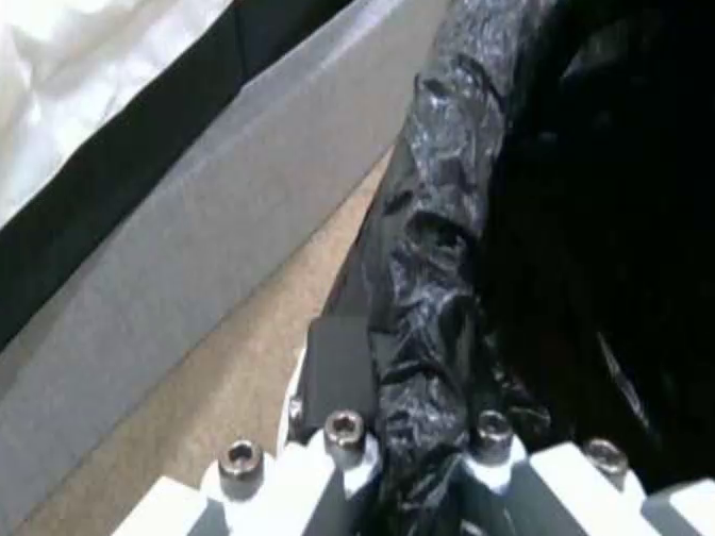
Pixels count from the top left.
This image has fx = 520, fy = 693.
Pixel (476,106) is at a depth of 13.4 cm.
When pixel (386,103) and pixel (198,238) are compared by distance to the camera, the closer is pixel (198,238).
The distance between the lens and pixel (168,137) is 48.6 cm.
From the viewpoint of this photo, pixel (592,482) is 7.9 cm away.
